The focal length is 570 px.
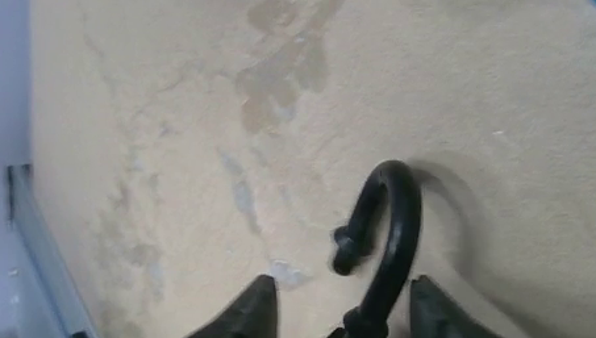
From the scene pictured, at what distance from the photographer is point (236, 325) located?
105 mm

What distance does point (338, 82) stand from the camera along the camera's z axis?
7.15 inches

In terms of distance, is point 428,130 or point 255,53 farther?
point 255,53

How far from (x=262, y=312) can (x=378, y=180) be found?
60 millimetres

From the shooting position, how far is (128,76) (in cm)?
31.8

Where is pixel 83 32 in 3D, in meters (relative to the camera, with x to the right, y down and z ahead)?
(-0.127, -0.080, 0.362)

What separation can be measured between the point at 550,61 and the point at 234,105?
0.137 metres

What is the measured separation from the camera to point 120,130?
34.2 centimetres

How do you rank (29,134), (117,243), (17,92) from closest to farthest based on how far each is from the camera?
(117,243) < (17,92) < (29,134)

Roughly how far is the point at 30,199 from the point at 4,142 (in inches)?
2.22

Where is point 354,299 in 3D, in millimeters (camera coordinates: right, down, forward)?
(19, 44, 190)

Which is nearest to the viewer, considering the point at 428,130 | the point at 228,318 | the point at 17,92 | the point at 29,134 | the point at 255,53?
the point at 228,318

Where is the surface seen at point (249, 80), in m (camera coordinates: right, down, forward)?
(-0.018, -0.033, 0.223)

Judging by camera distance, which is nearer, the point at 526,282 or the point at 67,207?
the point at 526,282

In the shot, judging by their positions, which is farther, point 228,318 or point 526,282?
point 526,282

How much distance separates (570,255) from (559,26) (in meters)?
0.051

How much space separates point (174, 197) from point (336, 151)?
0.437ft

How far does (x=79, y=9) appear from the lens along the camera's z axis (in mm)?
360

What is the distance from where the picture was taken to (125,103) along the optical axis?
32.7cm

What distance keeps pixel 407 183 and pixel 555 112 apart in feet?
0.130

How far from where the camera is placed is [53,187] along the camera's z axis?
489 mm

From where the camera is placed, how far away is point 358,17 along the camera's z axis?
17.0 cm

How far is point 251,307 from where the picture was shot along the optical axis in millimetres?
116
